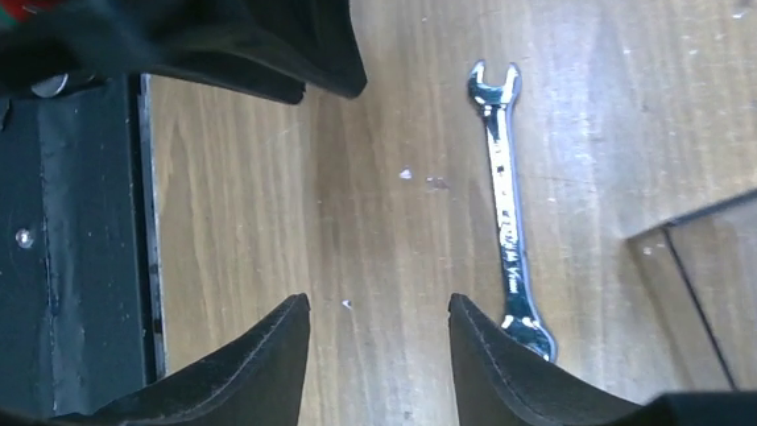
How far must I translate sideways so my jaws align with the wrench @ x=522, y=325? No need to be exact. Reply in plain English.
I need to move sideways to line up with the wrench @ x=522, y=325, and the move is 0.06 meters right.
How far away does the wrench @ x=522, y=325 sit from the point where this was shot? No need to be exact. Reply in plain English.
The distance between the camera and the wrench @ x=522, y=325 comes out to 0.24 meters.
